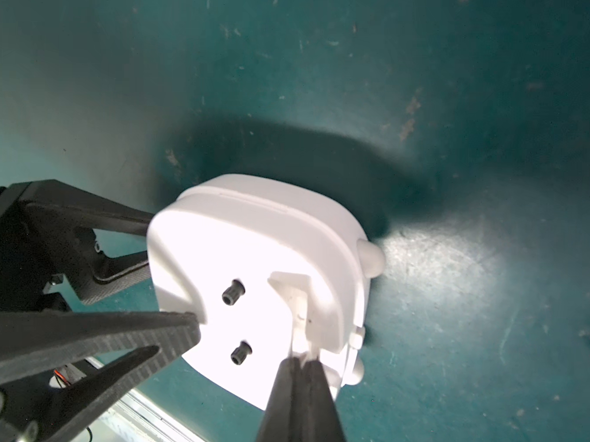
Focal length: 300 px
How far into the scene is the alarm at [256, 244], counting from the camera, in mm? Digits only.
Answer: 99
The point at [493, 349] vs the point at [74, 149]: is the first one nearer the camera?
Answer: yes
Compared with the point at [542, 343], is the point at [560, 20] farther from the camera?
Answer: no
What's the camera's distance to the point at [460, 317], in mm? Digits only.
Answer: 125
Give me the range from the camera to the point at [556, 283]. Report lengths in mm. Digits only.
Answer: 105
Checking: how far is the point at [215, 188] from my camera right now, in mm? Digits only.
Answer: 116
